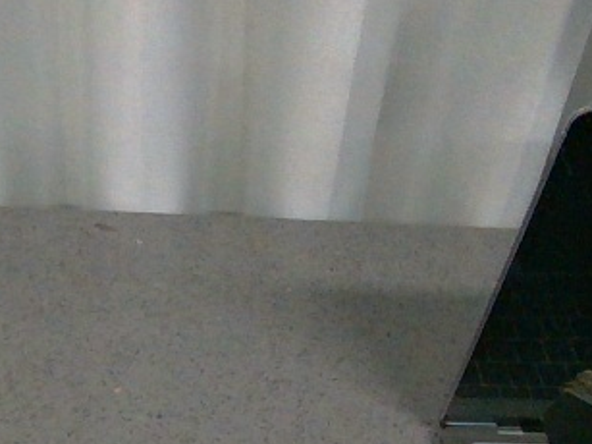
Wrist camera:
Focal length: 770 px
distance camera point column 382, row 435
45.0 cm

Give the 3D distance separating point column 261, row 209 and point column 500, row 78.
21.4 cm

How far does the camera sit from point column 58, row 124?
61.3 cm

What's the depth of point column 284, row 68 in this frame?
59.8 cm

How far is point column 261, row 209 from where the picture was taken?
66.5 cm

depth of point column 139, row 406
43.9 cm

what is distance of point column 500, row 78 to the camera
63.2 cm

